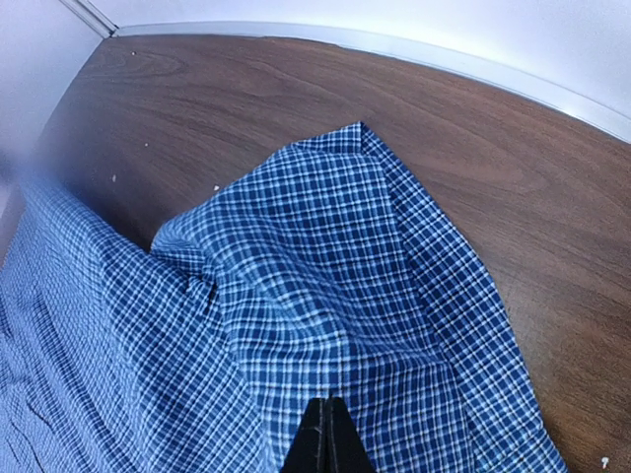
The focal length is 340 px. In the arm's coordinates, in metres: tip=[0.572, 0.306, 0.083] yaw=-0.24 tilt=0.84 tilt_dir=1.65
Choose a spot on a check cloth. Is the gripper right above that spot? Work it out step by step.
Check cloth: pixel (320, 280)
Going straight down, the gripper lands at: (325, 413)
Error right in the picture ≈ -0.010 m
Error up in the picture ≈ 0.048 m
Picture right, in the arm's axes = (cos(yaw), sin(yaw)) = (cos(-0.24), sin(-0.24)) = (0.971, -0.238)
Picture up, in the arm's axes = (-sin(yaw), cos(yaw)) = (0.238, 0.971)
Move = error right * picture right + error up * picture up = -0.010 * (0.971, -0.238) + 0.048 * (0.238, 0.971) = (0.002, 0.049) m
New position = tip + move = (0.572, 0.306) + (0.002, 0.049) = (0.574, 0.355) m
Distance to move = sqrt(0.002^2 + 0.049^2) = 0.049 m
Lined up (within 0.02 m)? 0.049 >= 0.02, so no
